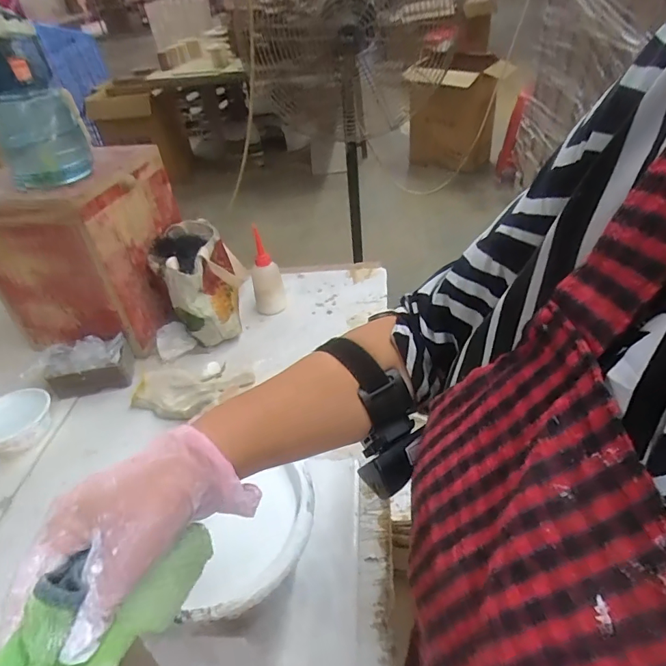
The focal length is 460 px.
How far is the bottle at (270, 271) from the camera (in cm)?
89.9
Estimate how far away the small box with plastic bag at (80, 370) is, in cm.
78.4
